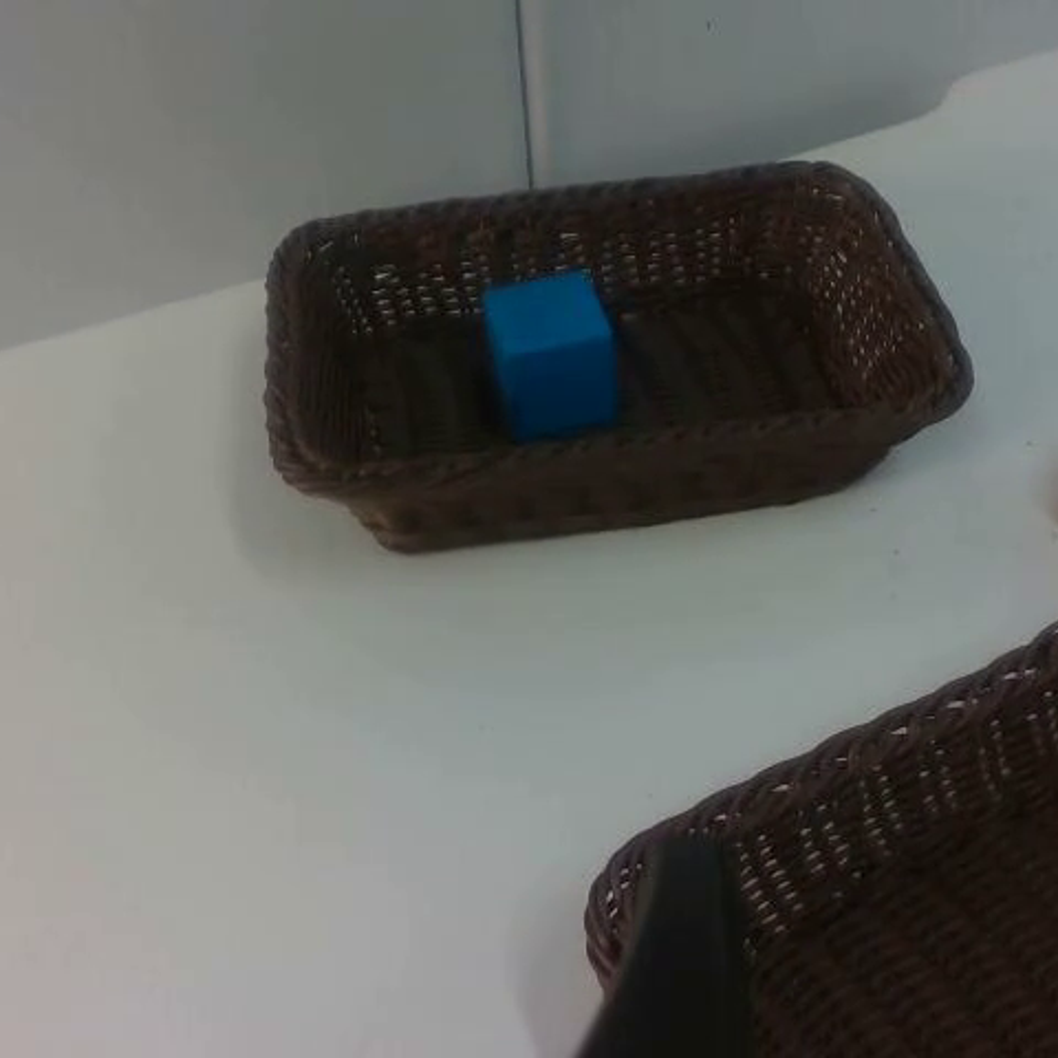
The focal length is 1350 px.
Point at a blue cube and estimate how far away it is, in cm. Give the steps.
Position in the image: (547, 325)
Edge pixels: (495, 366), (613, 346)
Size in the image = √((613 − 495)² + (366 − 346)²) = 120 px
Physical size ≈ 5.2 cm
Distance from the camera = focal length × physical size ÷ size in the image = 1350 × 5.2 ÷ 120 = 58.5 cm
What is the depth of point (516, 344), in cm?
58.5
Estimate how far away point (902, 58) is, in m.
0.829
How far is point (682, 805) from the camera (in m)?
0.506
